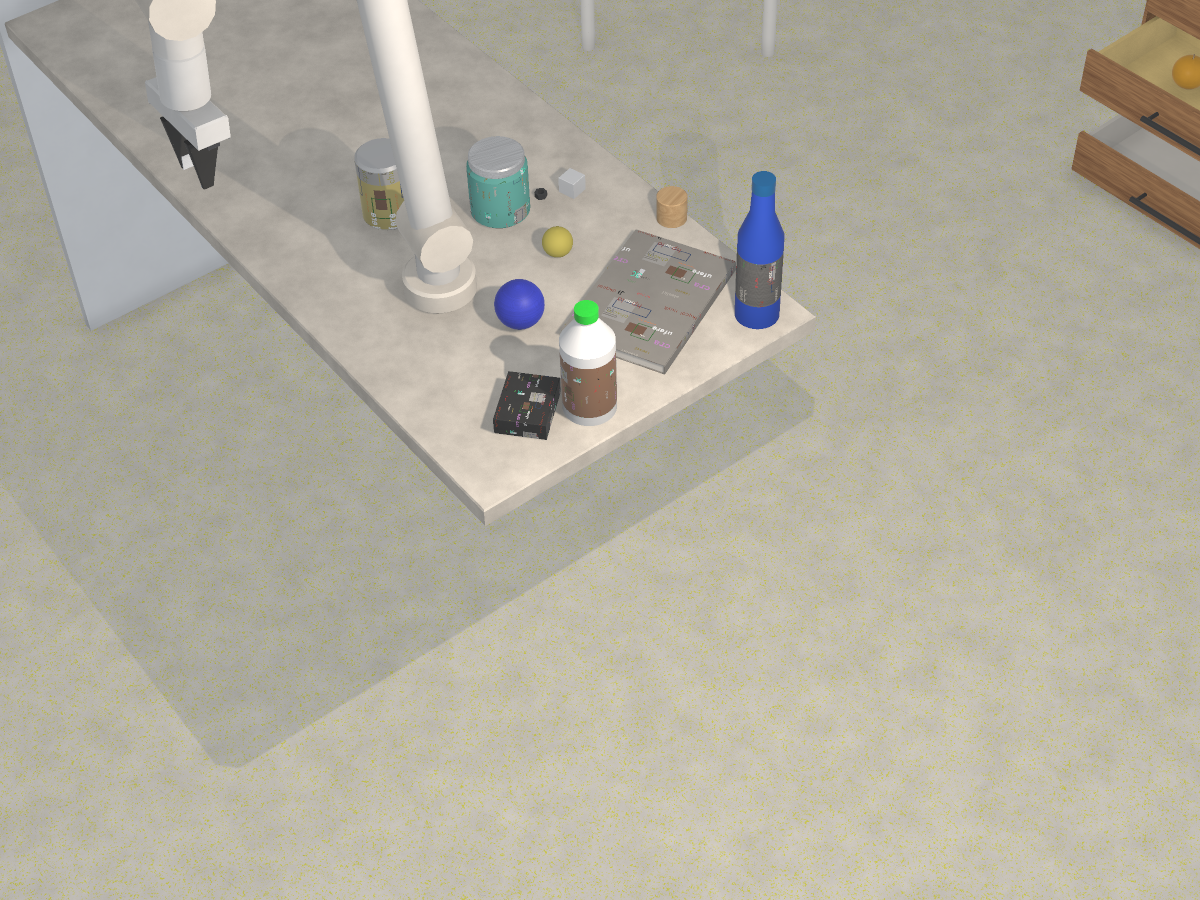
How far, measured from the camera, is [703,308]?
254.9 centimetres

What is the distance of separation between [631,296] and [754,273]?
0.606 feet

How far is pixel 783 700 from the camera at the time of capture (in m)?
2.954

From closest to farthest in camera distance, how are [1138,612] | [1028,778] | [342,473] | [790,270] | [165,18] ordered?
1. [165,18]
2. [1028,778]
3. [1138,612]
4. [342,473]
5. [790,270]

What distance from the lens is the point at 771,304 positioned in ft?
8.250

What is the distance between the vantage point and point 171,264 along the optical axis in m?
3.567

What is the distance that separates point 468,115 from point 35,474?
3.415 ft

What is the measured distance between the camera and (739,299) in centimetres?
252.1

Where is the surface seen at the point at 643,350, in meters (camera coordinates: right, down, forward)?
(0.056, -0.129, 2.497)

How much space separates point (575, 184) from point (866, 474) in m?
0.843

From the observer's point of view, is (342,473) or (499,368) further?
(342,473)

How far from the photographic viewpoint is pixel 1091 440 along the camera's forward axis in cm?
330.2

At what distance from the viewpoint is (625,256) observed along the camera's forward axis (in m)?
2.620

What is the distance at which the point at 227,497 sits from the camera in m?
3.258

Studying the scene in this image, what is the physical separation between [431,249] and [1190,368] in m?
1.569

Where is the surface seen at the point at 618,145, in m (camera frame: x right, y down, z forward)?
(0.037, -0.612, 3.867)

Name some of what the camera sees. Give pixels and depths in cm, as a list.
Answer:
- cube (572,183): 270.9 cm
- cylinder (671,207): 265.2 cm

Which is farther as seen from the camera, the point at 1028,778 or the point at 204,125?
the point at 1028,778
